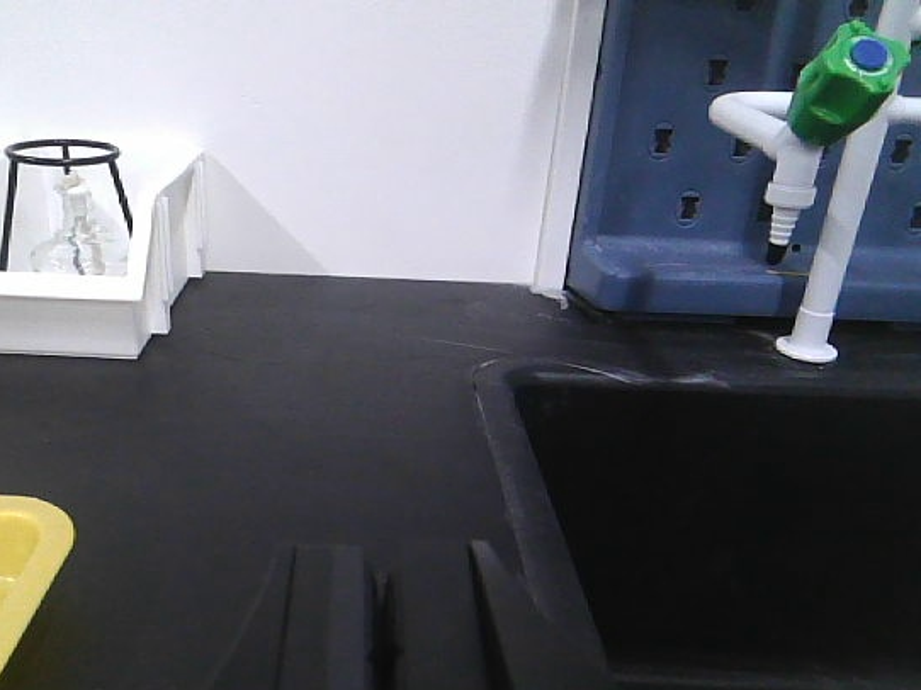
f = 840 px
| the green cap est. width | 3.9 cm |
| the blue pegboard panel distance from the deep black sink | 32.1 cm |
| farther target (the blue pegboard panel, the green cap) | the blue pegboard panel |
